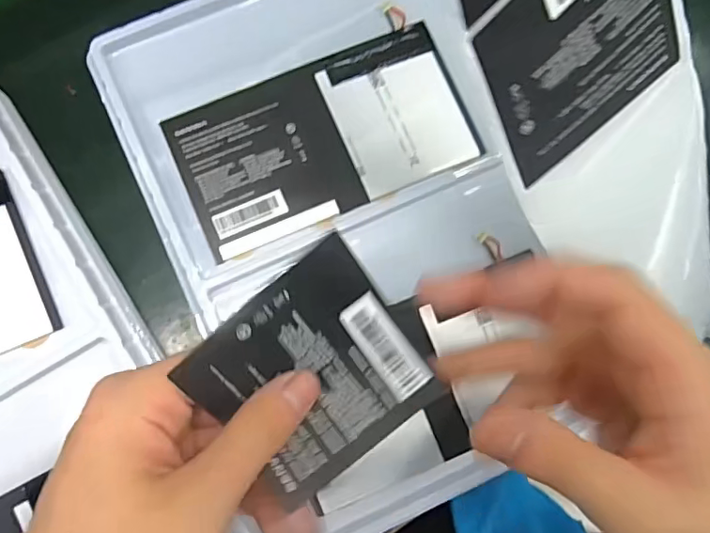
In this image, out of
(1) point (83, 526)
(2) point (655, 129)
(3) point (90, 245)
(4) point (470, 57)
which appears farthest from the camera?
(3) point (90, 245)

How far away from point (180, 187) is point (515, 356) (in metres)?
0.200

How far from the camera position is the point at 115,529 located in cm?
15.9

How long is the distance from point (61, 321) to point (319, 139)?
17.8cm

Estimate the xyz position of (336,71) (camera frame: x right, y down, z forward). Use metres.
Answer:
(-0.012, -0.119, 0.330)

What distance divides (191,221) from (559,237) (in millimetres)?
193

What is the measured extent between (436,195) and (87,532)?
0.247 m

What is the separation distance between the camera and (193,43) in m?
0.313

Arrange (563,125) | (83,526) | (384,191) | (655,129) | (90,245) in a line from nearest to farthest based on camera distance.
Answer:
(83,526) → (563,125) → (655,129) → (90,245) → (384,191)

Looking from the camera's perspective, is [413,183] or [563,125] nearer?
[563,125]

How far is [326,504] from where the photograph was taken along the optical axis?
0.967ft

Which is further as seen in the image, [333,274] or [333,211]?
[333,211]

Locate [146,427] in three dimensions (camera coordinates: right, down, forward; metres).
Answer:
(-0.070, 0.054, 0.173)

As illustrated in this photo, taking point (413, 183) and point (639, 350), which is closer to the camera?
point (639, 350)

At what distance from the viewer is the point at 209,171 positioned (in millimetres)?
308

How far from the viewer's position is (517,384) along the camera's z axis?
0.254 metres

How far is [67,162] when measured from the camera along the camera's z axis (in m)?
0.304

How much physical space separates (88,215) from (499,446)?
25.5 centimetres

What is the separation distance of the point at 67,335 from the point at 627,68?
11.04 inches

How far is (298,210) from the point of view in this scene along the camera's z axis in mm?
315

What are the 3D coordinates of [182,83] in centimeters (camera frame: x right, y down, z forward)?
(-10.4, -11.1, 31.4)

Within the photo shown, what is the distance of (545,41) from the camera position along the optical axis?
20.0 cm

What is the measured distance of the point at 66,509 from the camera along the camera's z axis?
162 mm
